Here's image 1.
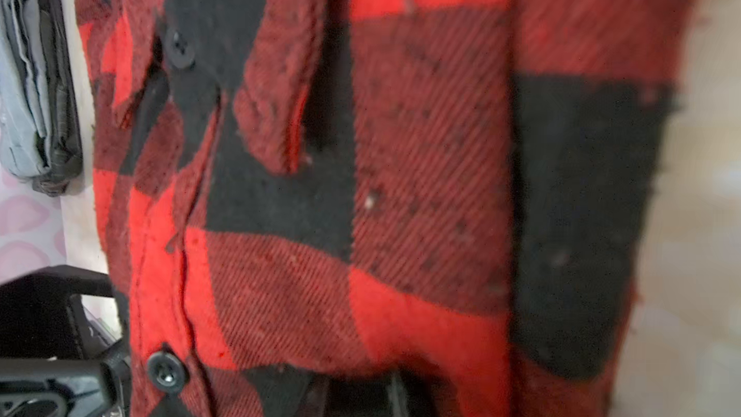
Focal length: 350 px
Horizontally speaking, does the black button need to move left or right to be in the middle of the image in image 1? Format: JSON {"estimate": "right"}
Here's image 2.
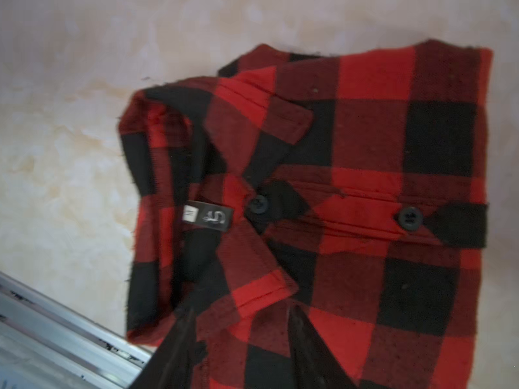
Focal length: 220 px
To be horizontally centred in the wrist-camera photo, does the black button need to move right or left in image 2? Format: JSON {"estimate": "left"}
